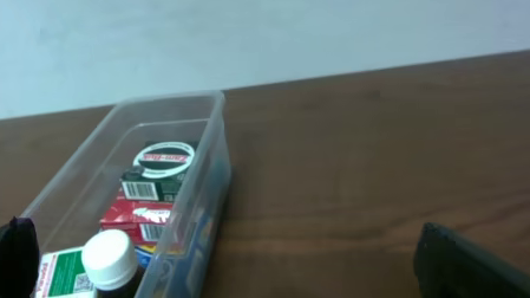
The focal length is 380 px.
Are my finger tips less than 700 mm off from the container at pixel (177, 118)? Yes
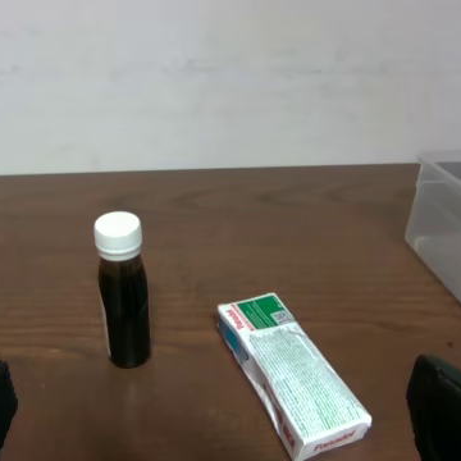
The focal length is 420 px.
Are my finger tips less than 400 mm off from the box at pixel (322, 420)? Yes
